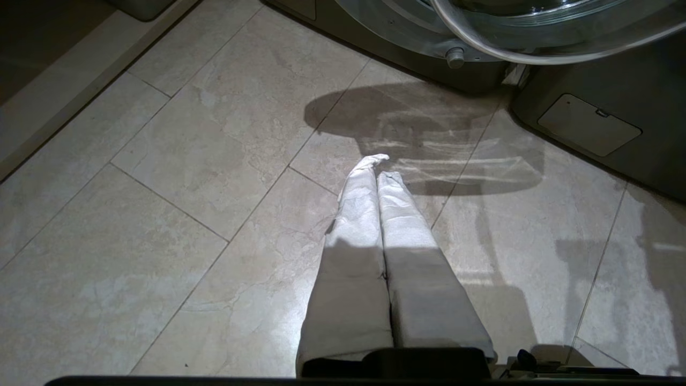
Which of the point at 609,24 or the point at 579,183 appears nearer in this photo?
the point at 609,24

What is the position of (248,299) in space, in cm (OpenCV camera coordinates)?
(-18.0, 19.9, 67.5)

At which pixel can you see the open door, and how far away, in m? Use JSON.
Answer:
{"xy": [536, 32], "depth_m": 0.375}

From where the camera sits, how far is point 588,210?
759 millimetres

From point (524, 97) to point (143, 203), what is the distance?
0.867 meters

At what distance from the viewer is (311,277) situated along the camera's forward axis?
696 millimetres

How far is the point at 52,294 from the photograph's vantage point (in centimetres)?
67.0

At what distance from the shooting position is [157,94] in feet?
2.764

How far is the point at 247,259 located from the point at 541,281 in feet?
1.951

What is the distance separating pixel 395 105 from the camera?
84.5 cm

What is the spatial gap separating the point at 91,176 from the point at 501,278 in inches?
35.18

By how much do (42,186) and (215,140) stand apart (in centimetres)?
37.3

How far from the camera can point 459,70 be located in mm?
794

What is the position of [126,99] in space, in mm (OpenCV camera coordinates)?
(-514, -233, 831)

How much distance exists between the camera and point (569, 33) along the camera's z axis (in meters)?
0.367

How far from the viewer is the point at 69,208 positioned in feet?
2.396

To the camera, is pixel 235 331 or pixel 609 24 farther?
pixel 235 331
